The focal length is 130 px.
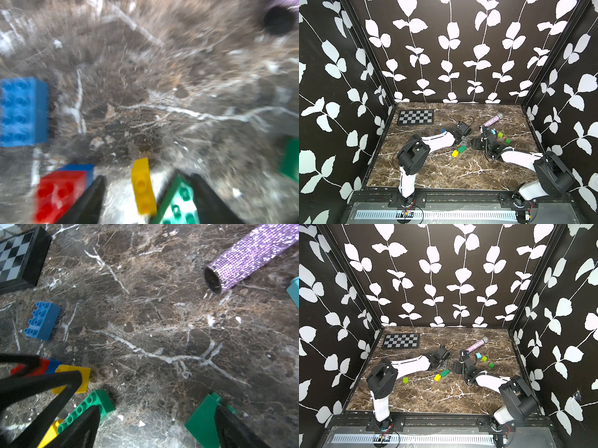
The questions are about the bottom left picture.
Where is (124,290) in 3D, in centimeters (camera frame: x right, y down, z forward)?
(-4.2, -7.1, 21.8)

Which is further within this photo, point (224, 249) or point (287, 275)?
point (224, 249)

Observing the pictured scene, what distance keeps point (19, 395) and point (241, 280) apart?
0.221 m

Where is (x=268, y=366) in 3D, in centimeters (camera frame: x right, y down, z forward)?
(12.5, 3.0, 12.5)

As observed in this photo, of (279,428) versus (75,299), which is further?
(75,299)

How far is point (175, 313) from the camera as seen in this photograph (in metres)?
0.176

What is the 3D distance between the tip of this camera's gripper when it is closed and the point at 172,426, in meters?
0.064

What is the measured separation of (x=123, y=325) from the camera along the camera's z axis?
0.651 ft

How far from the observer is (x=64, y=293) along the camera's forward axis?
26.6 centimetres

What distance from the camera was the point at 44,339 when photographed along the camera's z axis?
9.24 inches

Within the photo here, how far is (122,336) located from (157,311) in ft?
0.209

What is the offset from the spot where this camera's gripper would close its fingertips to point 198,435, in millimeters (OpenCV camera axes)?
(41, 36, 21)

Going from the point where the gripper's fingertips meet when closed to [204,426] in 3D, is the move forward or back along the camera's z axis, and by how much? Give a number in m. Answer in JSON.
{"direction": "forward", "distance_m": 0.022}

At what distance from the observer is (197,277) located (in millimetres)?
181

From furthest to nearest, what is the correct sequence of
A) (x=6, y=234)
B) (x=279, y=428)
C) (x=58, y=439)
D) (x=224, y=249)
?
(x=6, y=234) > (x=224, y=249) > (x=279, y=428) > (x=58, y=439)

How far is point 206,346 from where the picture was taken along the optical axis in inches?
5.92

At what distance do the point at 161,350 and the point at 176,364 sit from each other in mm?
26

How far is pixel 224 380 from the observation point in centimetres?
13.4

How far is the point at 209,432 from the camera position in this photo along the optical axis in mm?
113

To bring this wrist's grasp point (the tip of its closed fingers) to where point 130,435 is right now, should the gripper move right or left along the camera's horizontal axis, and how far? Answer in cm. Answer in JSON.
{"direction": "left", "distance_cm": 2.8}

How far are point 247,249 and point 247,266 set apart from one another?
0.015 metres

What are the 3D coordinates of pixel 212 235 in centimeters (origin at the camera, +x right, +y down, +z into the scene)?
(9.9, -14.6, 19.4)

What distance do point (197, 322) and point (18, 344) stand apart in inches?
13.46

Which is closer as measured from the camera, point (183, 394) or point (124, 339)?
point (183, 394)

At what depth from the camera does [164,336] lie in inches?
6.74

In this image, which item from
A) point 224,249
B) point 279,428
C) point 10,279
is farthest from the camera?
point 10,279

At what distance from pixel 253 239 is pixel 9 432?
41.7 centimetres
